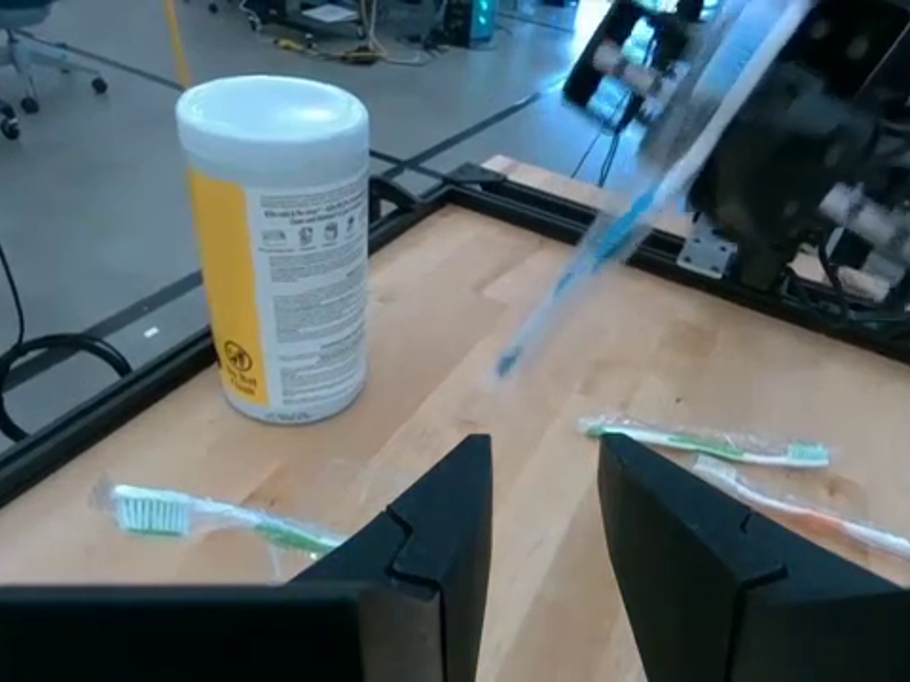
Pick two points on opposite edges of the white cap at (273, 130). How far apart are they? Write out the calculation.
Actual size ~ 9.8 cm
Edges: (179, 130), (366, 130)
Apparent size = 366 - 179 = 187 px
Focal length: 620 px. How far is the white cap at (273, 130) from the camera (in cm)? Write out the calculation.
Depth = focal length * actual size / apparent size = 620 * 9.8 / 187 = 32.5 cm
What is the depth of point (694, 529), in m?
0.07
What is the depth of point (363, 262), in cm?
40.0
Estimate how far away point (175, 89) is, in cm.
332.3
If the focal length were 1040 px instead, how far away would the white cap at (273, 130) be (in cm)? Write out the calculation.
Depth = focal length * actual size / apparent size = 1040 * 9.8 / 187 = 54.5 cm
